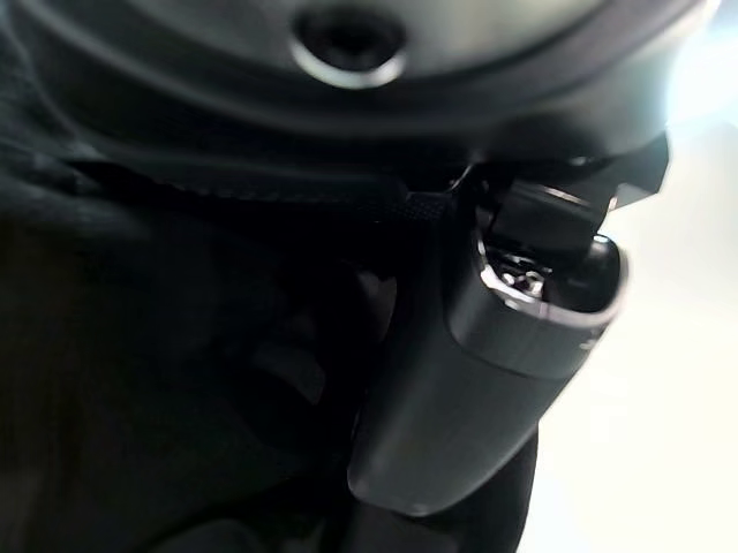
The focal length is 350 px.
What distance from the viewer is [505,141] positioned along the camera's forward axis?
6.4 centimetres

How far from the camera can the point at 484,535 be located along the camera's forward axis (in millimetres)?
178

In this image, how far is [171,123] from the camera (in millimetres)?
62

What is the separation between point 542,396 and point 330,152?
70 millimetres

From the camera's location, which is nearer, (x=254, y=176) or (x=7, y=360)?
(x=254, y=176)

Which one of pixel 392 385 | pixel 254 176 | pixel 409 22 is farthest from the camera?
pixel 392 385

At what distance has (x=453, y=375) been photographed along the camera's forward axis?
0.080 meters

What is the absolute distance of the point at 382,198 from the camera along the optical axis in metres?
0.082

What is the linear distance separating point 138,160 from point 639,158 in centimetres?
10.1

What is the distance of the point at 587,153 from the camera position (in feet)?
0.223

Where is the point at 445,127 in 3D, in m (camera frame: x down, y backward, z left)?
(-0.028, -0.060, -0.010)

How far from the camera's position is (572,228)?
2.81 inches

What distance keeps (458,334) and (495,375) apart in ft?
0.043

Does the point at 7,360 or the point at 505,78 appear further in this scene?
the point at 7,360

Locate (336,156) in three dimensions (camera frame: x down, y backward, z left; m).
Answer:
(-0.026, -0.068, 0.010)

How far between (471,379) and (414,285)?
0.087 feet

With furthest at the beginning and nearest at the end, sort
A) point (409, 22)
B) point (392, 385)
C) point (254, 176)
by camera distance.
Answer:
1. point (392, 385)
2. point (254, 176)
3. point (409, 22)

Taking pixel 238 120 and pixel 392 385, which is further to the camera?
pixel 392 385

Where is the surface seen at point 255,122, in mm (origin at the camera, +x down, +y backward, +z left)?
(-29, -61, 23)

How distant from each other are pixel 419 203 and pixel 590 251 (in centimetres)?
4.0

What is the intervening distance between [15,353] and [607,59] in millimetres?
180

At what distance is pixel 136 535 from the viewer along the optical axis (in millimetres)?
122

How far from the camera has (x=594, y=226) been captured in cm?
7.1
